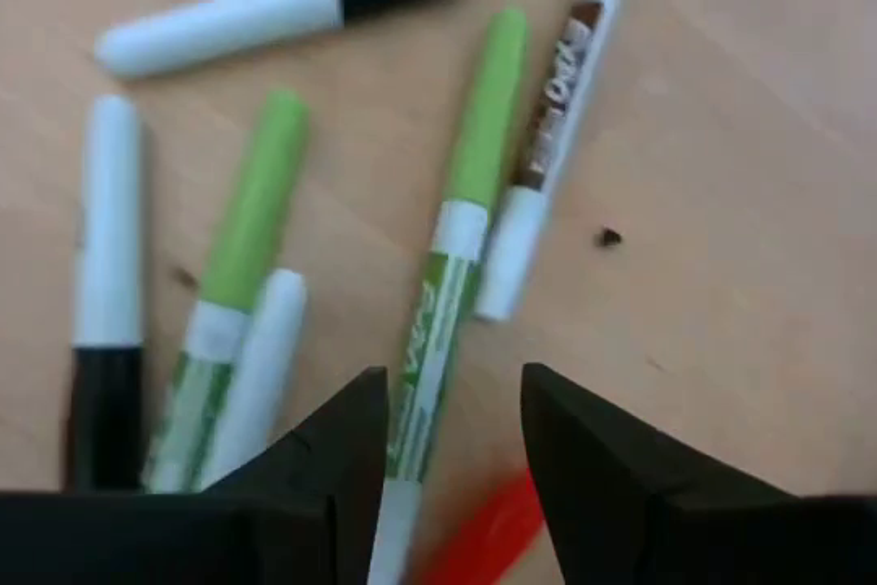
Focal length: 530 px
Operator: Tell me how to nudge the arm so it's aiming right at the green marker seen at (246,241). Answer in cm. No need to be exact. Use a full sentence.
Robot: For the TCP to aim directly at the green marker seen at (246,241), the required in-plane correction is 5cm to the left and 3cm up.
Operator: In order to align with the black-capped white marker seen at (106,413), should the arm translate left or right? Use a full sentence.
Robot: Relative to the gripper, the black-capped white marker seen at (106,413) is on the left.
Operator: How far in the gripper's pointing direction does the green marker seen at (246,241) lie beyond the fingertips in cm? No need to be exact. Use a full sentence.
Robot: Only counting the approach direction, the green marker seen at (246,241) is forward of the fingertip plane by 2cm.
